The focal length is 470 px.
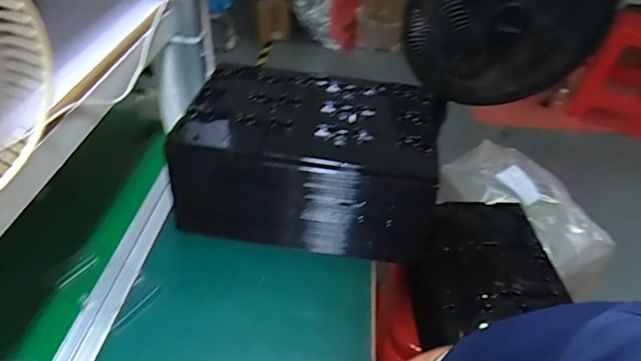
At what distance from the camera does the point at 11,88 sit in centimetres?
36.7

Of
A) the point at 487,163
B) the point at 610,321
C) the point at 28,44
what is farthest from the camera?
the point at 487,163

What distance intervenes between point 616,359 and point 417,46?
0.715 meters

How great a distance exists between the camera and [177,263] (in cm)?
59.7

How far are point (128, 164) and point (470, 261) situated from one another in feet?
2.237

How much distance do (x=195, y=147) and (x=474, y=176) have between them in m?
0.753

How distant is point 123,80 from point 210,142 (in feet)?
0.443

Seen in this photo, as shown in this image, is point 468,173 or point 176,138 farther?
point 468,173

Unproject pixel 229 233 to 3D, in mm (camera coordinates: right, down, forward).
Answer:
(-125, 72, 637)

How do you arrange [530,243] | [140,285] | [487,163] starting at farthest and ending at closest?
[487,163]
[530,243]
[140,285]

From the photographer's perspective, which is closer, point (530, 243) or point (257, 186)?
point (257, 186)

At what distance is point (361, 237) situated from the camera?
610mm

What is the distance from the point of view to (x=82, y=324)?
526 mm

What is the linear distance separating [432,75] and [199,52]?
45.5 cm

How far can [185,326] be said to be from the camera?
0.540m

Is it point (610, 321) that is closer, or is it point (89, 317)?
point (610, 321)

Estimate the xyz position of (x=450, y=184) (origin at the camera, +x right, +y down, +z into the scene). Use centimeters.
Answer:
(31.5, 0.9, 112.9)

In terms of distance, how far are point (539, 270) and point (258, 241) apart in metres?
0.503

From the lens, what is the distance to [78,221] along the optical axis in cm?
91.1

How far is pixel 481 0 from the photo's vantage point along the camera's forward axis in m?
0.779

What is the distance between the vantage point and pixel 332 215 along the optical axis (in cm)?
59.6

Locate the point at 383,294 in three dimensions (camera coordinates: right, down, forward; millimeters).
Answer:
(119, 214, 877)

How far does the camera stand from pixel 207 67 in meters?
0.798
